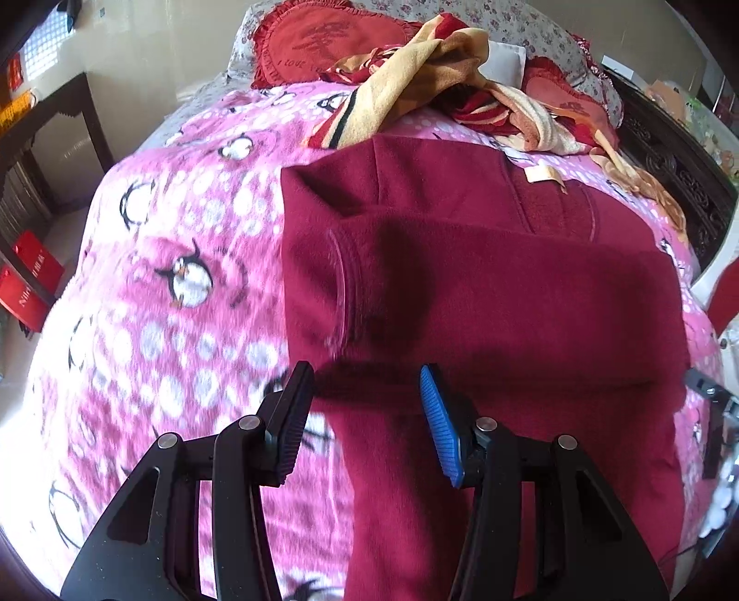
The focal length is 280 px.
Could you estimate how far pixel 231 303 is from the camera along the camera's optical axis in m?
0.165

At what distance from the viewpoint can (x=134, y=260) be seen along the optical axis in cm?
16.7

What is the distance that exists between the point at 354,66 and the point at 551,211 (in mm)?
427

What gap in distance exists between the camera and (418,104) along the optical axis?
222 mm

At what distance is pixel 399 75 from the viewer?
18.9cm

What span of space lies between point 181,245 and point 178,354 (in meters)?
0.087

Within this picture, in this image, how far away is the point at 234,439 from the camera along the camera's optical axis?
6.7 cm

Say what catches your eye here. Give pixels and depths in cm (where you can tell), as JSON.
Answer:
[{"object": "cream label", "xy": [543, 174], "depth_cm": 20.1}, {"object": "dark table", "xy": [57, 104]}, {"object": "pink penguin blanket", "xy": [184, 258], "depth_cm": 17.4}, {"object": "dark carved headboard", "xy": [669, 153]}, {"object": "dark red fleece garment", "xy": [485, 296], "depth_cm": 16.2}]

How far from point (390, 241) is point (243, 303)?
0.098 meters

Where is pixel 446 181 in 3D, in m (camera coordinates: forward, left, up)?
(0.185, -0.058, 0.087)

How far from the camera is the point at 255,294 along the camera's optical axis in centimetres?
17.2

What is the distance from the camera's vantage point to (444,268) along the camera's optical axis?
161mm

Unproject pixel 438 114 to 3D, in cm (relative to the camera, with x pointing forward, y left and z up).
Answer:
(24.8, -7.7, 20.0)

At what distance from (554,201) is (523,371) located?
151mm

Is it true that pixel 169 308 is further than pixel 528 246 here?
No

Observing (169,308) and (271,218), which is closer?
(169,308)

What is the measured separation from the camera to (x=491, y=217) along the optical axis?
0.597 ft

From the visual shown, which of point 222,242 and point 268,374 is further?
point 222,242
